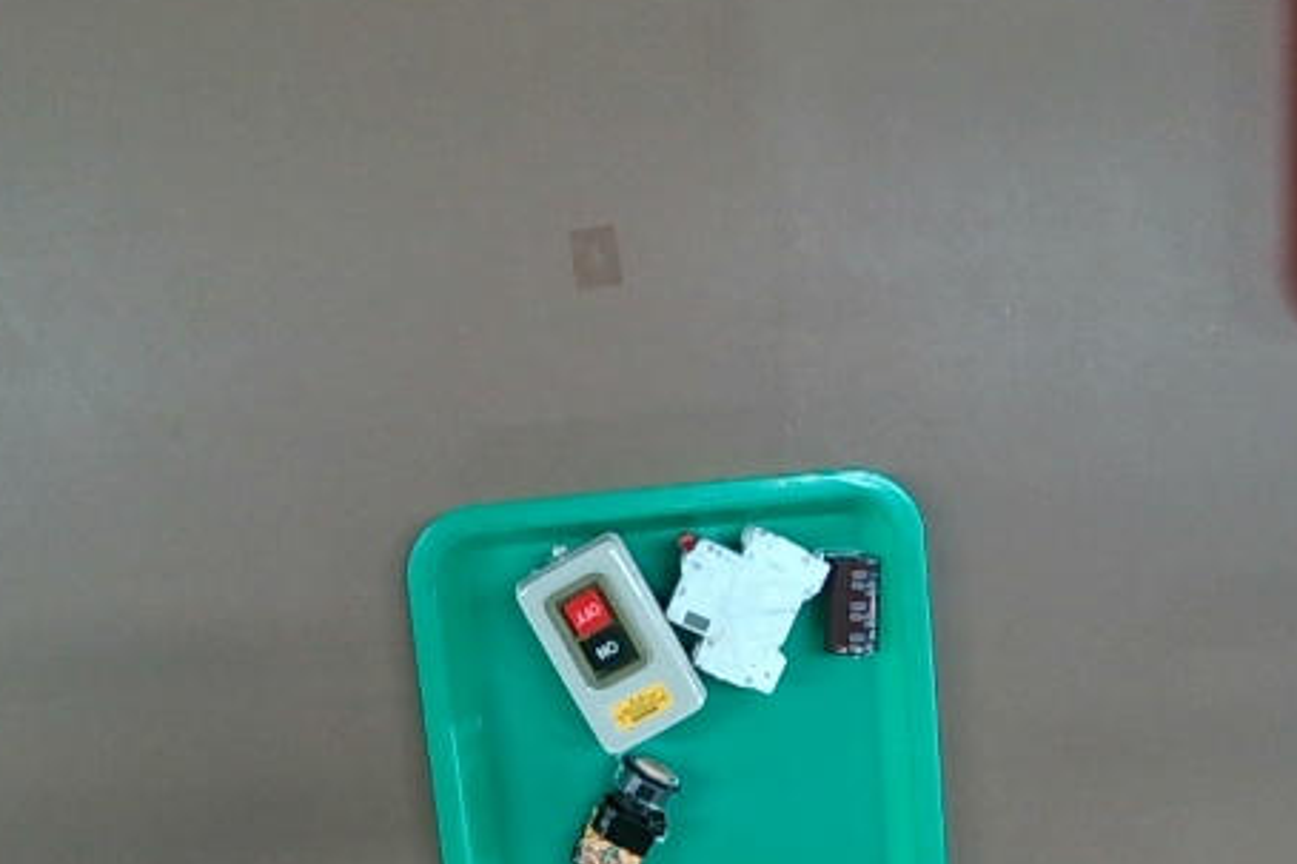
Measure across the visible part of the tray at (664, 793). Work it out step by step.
Real size ≈ 26.5 cm
Opposite edges: (438, 817), (940, 766)
Apparent size = √((940 - 438)² + (817 - 766)²) = 505 px
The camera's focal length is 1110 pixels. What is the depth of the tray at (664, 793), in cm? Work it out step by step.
Distance from the camera = focal length × real size / apparent size = 1110 × 26.5 / 505 = 58.2 cm
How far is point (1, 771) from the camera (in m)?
0.593
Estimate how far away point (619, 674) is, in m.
0.543
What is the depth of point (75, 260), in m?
0.558
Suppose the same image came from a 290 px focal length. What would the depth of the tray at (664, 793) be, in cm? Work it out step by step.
Distance from the camera = focal length × real size / apparent size = 290 × 26.5 / 505 = 15.2 cm
